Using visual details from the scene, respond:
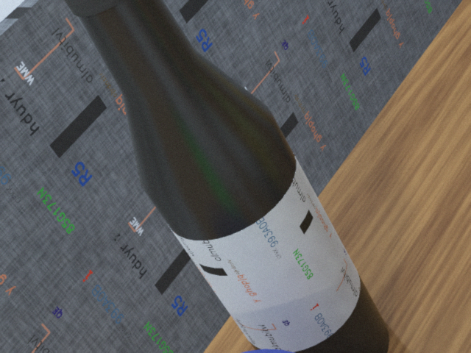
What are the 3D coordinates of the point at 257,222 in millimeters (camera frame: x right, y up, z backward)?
(8, -18, -345)

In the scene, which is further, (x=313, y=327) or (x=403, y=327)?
(x=403, y=327)

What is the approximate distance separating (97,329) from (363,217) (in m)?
0.341

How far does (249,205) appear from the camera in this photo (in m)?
0.340

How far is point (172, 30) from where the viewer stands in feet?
1.041

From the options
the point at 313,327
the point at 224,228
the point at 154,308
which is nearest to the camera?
the point at 224,228

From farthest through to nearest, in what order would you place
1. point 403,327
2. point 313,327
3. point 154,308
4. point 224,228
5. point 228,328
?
point 154,308 > point 228,328 > point 403,327 > point 313,327 > point 224,228

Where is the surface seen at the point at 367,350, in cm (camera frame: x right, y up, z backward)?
(6.0, -7.9, -40.4)

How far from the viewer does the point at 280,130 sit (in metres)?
0.355

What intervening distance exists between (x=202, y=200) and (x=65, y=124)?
1.296ft

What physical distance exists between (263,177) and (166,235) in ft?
1.539

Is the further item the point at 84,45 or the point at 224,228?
the point at 84,45

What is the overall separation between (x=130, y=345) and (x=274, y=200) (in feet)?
1.557

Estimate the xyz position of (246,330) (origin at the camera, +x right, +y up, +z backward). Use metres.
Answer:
(0.005, -0.068, -0.393)

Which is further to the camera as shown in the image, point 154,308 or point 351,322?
point 154,308

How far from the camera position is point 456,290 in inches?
16.82

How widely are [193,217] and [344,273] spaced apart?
0.268 ft

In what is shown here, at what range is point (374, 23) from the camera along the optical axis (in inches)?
38.54

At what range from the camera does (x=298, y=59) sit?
89.6cm

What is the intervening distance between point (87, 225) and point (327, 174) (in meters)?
0.314

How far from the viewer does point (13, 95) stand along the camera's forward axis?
2.198 feet

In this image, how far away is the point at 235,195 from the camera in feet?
1.100

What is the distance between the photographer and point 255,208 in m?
0.342
